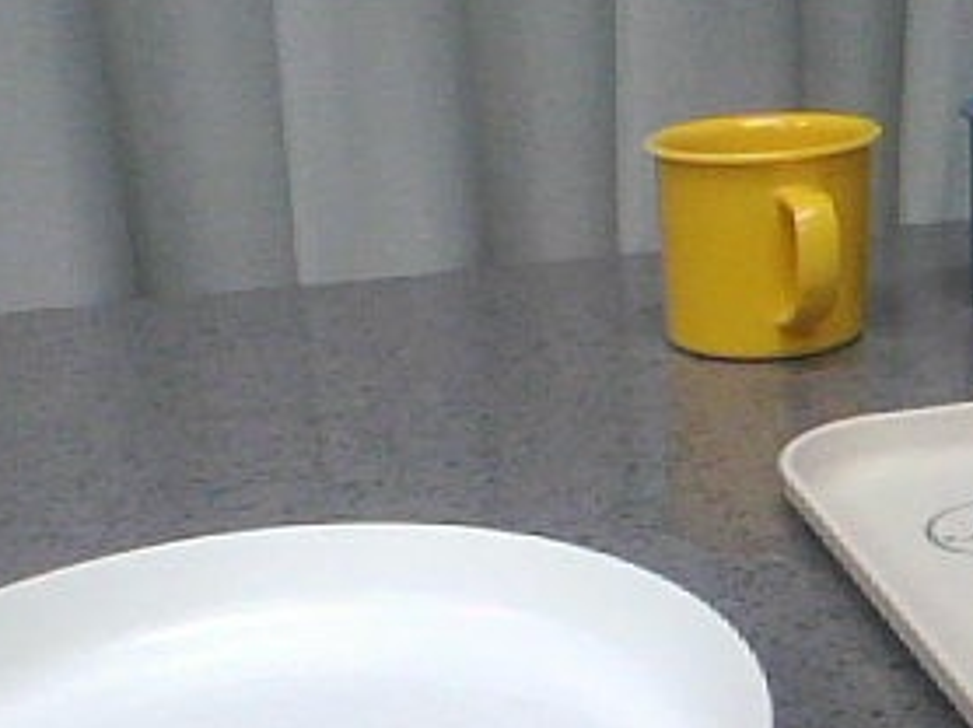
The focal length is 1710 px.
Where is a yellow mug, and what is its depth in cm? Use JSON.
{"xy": [768, 190], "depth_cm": 53.9}
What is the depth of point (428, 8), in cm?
68.7
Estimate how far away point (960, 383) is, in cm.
52.5
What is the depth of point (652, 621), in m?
0.350
